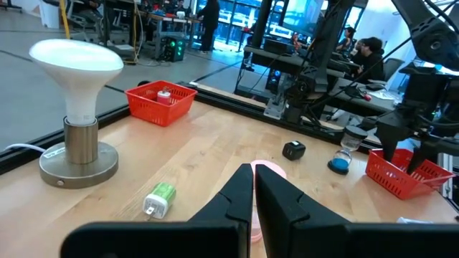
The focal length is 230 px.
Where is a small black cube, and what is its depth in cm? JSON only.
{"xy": [294, 150], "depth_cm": 49.9}
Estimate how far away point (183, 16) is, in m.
4.918
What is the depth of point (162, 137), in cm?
47.1
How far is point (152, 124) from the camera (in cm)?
51.0
